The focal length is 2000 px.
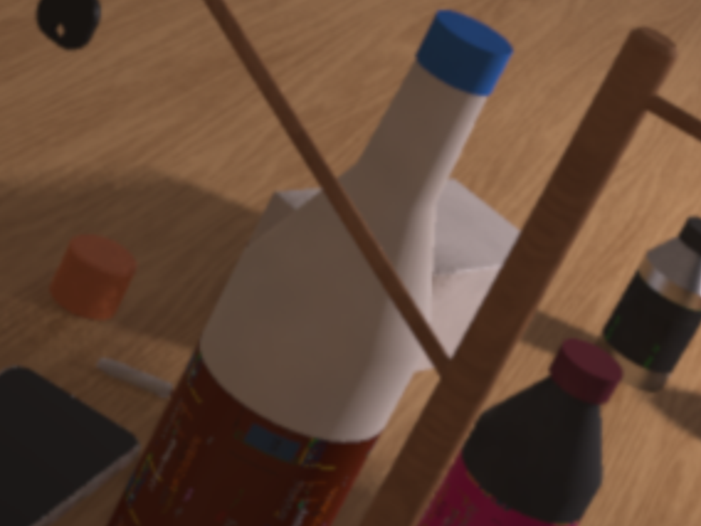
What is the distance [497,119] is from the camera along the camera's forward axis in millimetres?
1593

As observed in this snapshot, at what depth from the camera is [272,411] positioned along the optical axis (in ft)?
2.357

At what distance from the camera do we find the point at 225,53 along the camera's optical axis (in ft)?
4.765

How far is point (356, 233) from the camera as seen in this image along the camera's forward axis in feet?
1.926

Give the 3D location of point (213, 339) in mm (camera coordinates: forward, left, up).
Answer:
(733, 49, -27)

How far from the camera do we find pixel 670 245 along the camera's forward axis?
4.087ft

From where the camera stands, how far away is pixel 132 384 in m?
1.002

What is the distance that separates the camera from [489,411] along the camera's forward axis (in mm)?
873

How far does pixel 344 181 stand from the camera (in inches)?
28.15

